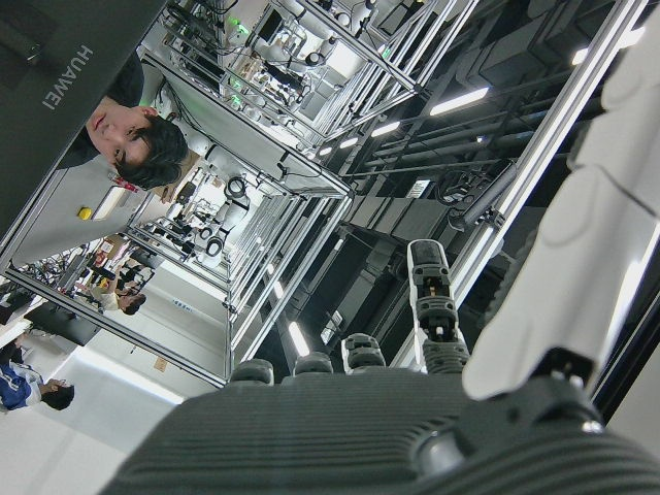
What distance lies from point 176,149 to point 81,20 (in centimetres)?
45.6

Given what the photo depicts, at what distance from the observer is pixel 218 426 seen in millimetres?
94

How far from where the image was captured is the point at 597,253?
88 mm

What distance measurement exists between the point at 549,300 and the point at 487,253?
618 mm

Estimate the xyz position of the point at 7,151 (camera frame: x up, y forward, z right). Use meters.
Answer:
(0.146, 0.697, -0.474)

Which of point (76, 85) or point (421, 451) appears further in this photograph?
point (76, 85)

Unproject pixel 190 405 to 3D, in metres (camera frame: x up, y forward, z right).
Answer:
(-0.032, 0.100, -0.030)

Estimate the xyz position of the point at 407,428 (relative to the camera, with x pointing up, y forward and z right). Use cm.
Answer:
(-3.3, 8.8, 1.4)

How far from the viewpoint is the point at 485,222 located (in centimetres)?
67.3

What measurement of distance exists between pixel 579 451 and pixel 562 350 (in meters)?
0.018

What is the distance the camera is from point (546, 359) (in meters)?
0.085

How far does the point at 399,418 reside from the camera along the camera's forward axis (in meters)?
0.092

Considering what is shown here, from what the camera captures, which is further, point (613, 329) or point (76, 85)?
point (76, 85)

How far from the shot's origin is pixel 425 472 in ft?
0.252

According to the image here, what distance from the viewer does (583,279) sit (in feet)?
0.285

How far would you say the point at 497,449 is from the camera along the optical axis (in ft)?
0.247

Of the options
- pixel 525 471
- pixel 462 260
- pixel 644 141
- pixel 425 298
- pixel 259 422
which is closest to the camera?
pixel 525 471

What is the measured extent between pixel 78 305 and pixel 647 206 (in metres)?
2.371

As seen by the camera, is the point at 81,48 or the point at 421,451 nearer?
the point at 421,451

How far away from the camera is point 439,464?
3.04 inches

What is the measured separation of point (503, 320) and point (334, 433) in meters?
0.039

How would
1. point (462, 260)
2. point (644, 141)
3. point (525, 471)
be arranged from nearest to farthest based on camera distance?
point (525, 471)
point (644, 141)
point (462, 260)
